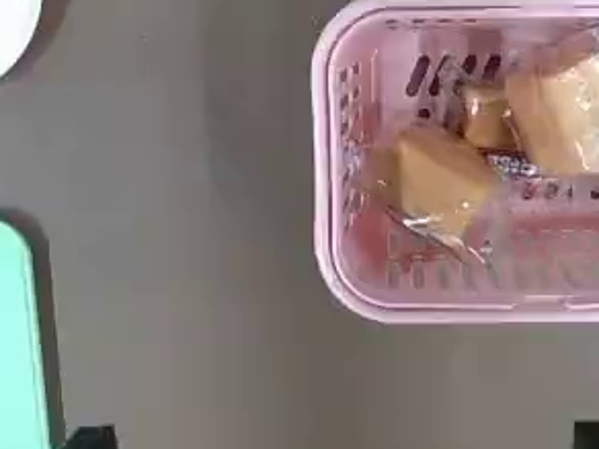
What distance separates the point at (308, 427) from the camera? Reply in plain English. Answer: The camera is 27.1 inches from the point at (308, 427).
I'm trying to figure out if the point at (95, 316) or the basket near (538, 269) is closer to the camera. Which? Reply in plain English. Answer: Looks like the basket near (538, 269).
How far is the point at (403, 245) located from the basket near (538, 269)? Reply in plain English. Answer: Looks like 3.8 inches.
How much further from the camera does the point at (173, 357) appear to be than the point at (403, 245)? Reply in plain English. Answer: Depth difference is 4.6 inches.
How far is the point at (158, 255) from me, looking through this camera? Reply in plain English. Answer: The point at (158, 255) sits about 26.3 inches away.
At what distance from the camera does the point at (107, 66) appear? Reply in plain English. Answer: Maybe 24.9 inches.
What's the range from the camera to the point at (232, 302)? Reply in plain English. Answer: About 26.3 inches from the camera.
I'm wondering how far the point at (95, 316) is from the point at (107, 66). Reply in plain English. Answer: Roughly 8.1 inches in a straight line.
